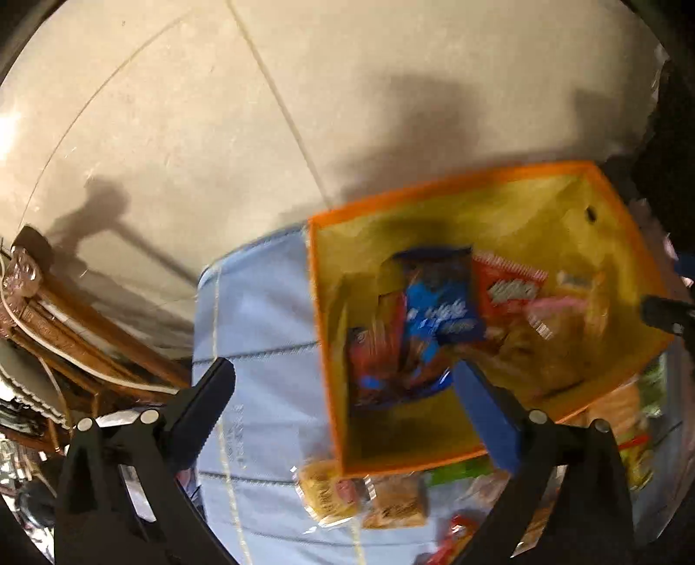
the blue snack packet located at 439,300 distance to camera: 24 centimetres
range to the light blue cloth located at 261,339: 30 centimetres
Distance (the red packet located at 508,289, the surface at 256,480): 34 centimetres
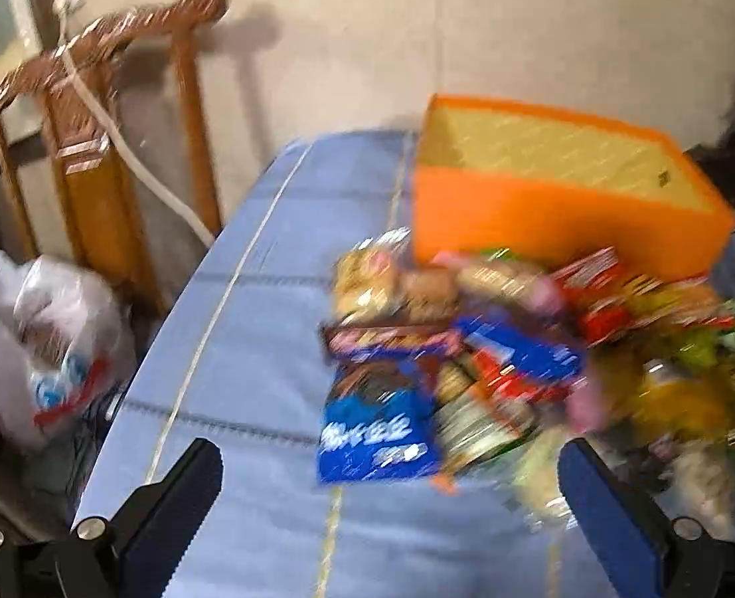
the carved wooden chair located at 110,110 distance to camera: 47 centimetres
range to the blue packet located at 376,442: 24 centimetres
Distance (the blue packet located at 376,442, the blue checked tablecloth located at 263,356): 14 centimetres
